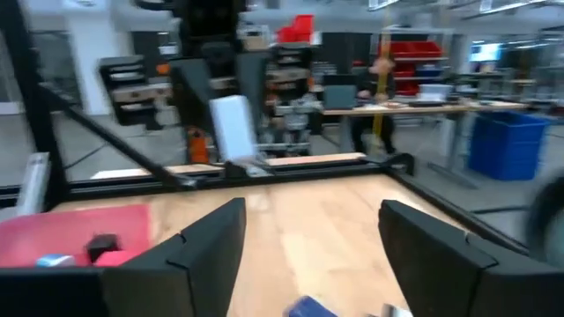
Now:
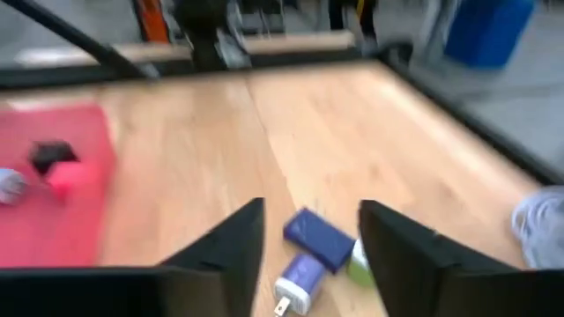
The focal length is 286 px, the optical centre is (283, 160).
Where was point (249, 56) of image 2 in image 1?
[272, 171]
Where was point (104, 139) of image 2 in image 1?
[145, 234]
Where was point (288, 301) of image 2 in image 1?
out of view
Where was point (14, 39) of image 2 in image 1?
[86, 164]
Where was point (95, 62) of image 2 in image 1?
[148, 178]
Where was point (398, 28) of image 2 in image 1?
[418, 146]
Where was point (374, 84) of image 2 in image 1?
[381, 192]
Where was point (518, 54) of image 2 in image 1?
[547, 164]
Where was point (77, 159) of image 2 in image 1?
[123, 249]
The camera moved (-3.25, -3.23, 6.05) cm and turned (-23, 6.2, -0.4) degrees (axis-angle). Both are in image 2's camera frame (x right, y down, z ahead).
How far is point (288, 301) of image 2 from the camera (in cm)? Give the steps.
Match in image 1: out of view, so can't triangulate
Estimated depth ≈ 21.0 cm
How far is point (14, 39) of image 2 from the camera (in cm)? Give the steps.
Match in image 1: (86, 164)
Lens distortion: small
Without the rotation = (86, 164) rotated by (23, -6.2, 0.4) degrees = (17, 36)
Shift in x = 17 − 14 = 3 px, too small to triangulate
Estimated depth ≈ 258.9 cm
